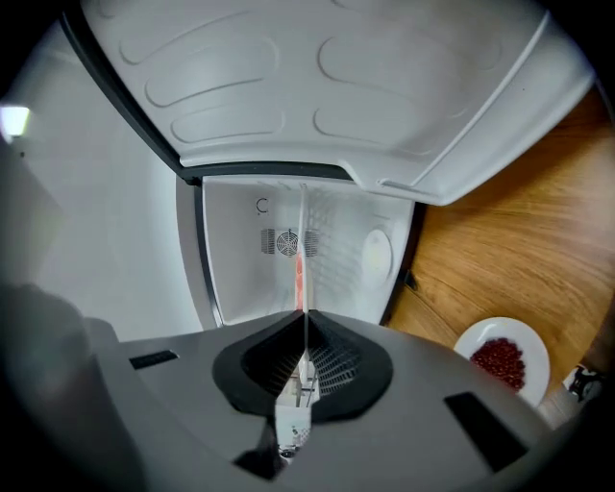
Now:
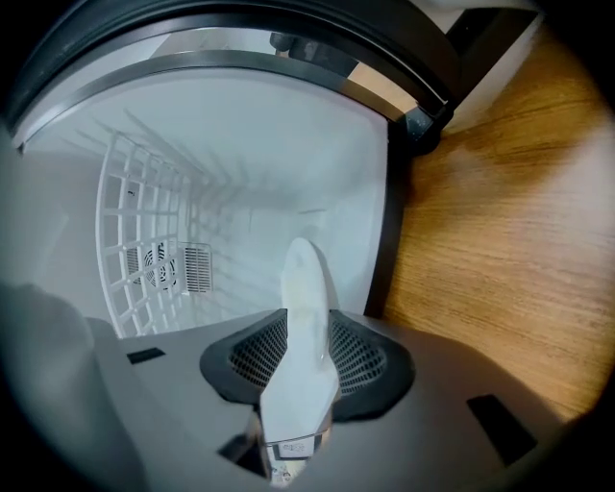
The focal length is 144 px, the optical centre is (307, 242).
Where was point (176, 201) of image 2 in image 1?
[300, 204]
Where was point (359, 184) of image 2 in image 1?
[403, 215]
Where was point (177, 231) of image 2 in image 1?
[300, 221]
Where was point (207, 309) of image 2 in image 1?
[312, 267]
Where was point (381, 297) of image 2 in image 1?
[411, 257]
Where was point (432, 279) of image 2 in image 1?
[429, 249]
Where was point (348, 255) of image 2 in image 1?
[398, 238]
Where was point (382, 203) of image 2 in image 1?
[410, 222]
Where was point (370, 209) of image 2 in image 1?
[406, 224]
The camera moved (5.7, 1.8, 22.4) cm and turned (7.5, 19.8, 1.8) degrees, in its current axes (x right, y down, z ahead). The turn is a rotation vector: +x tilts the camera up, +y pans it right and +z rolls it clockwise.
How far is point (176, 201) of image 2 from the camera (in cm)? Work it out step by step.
Same point in image 1: (300, 204)
Lens distortion: too large to triangulate
Depth ≈ 19.2 cm
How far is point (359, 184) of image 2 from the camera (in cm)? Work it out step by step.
Same point in image 1: (403, 215)
Lens distortion: too large to triangulate
Depth ≈ 9.3 cm
